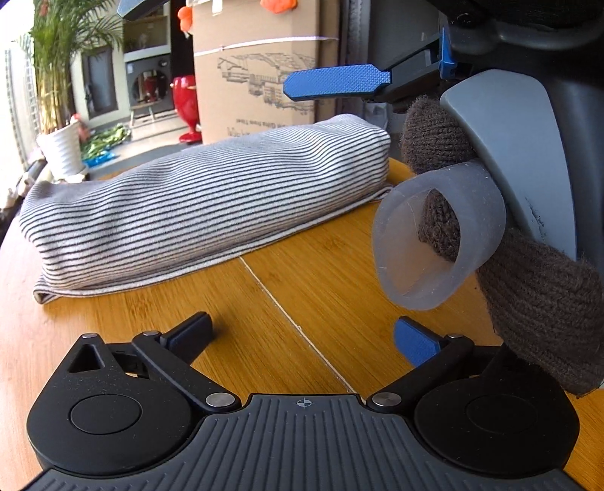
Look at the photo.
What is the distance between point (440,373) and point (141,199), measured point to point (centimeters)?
Approx. 16.9 centimetres.
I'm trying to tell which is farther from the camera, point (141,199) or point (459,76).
Point (141,199).
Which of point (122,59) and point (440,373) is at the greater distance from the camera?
Point (122,59).
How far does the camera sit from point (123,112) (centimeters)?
Approx. 284.0 centimetres.
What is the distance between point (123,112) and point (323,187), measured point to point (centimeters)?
Approx. 395.6 centimetres.
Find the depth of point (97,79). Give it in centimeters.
Approx. 238.8 centimetres.
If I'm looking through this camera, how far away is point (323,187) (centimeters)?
Approx. 19.7 centimetres.
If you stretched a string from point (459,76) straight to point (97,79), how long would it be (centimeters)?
Approx. 410.4 centimetres.
